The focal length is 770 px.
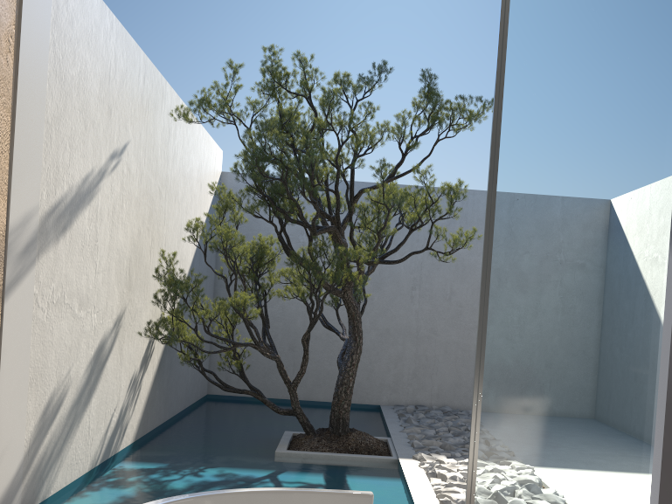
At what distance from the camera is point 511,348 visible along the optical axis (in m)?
3.70

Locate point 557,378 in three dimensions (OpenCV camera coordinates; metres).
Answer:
(1.08, 0.62, 3.69)

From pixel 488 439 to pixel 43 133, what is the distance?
2759 millimetres

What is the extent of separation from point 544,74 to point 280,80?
273 centimetres

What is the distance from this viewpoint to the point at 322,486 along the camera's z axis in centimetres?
523

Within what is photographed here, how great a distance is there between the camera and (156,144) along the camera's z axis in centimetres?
650

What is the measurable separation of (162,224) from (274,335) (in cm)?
312

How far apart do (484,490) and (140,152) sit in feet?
12.3

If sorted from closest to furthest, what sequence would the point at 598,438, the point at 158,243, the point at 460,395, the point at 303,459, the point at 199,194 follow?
the point at 598,438 → the point at 303,459 → the point at 158,243 → the point at 199,194 → the point at 460,395

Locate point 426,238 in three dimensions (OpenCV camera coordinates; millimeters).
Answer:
(1129, -159, 9613)

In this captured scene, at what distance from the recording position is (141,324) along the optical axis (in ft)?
20.5

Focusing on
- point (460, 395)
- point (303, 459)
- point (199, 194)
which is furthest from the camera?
point (460, 395)

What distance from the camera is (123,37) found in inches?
216

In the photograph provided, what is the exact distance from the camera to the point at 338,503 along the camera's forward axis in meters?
2.01

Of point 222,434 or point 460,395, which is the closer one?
point 222,434

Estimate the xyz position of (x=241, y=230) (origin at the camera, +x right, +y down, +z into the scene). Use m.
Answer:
(-1.16, -0.26, 9.65)

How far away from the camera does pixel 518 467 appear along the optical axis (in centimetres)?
366

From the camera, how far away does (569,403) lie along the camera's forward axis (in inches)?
145

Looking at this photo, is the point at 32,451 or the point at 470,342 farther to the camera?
the point at 470,342

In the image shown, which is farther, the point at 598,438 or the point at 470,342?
the point at 470,342

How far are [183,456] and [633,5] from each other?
14.4ft

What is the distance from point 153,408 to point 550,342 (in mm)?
4180

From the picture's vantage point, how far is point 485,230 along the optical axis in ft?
12.2
